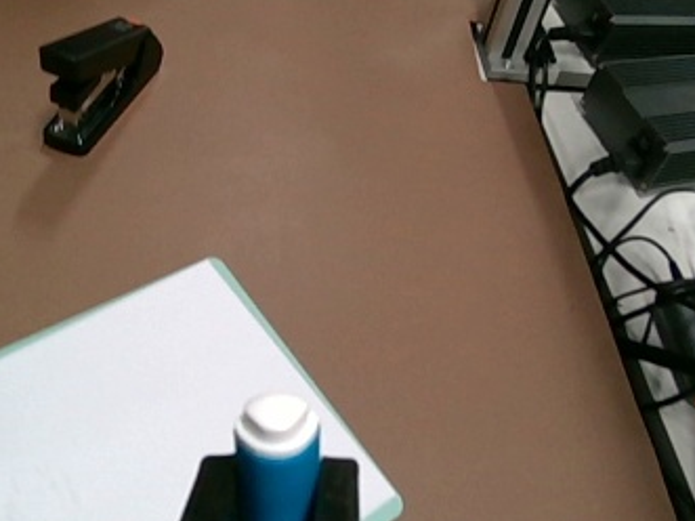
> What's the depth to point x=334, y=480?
15.0 cm
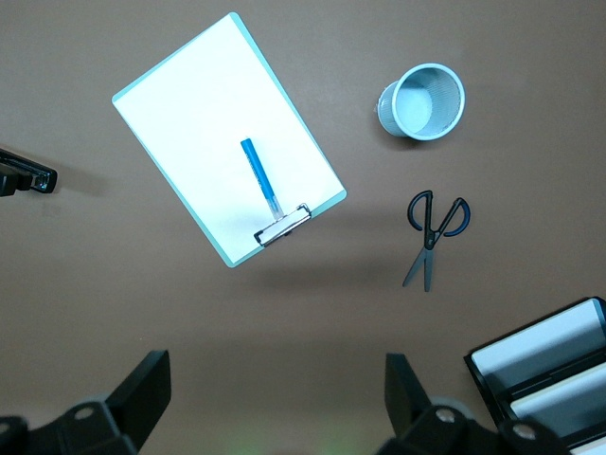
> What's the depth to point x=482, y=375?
60.2 cm
